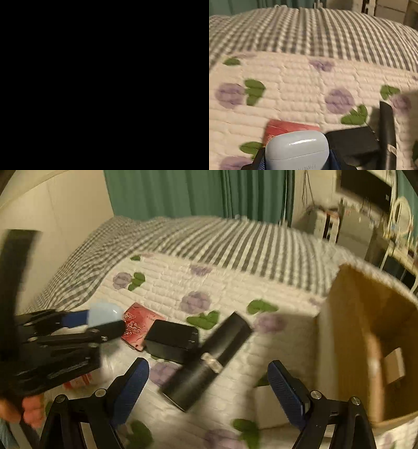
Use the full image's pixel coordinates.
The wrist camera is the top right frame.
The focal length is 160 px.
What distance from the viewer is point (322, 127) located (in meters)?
0.21

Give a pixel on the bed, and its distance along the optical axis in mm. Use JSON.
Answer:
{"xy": [279, 39], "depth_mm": 306}

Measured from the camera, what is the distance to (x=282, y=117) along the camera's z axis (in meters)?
0.21

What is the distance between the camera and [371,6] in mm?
1526

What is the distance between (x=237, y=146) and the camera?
163mm

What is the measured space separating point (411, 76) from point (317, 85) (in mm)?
227

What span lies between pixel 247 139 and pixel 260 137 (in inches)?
0.64

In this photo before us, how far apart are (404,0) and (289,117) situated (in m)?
2.00

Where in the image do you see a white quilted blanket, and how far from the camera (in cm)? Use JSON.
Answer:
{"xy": [294, 90], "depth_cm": 23.5}

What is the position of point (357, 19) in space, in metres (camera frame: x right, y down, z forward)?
(0.134, -0.201, 0.432)

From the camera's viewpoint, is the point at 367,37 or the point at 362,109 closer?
the point at 362,109

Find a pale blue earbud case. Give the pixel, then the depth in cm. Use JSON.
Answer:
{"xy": [298, 162], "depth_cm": 9.6}

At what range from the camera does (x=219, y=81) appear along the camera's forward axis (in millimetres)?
210

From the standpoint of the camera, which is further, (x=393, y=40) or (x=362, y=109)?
(x=393, y=40)

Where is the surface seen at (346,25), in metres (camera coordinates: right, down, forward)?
(0.088, -0.159, 0.389)

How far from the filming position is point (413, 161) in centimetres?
19.5

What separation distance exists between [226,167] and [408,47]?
47.5 centimetres

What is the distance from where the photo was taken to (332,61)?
290 mm

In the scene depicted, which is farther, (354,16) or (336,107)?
(354,16)

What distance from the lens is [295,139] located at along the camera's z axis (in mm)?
100
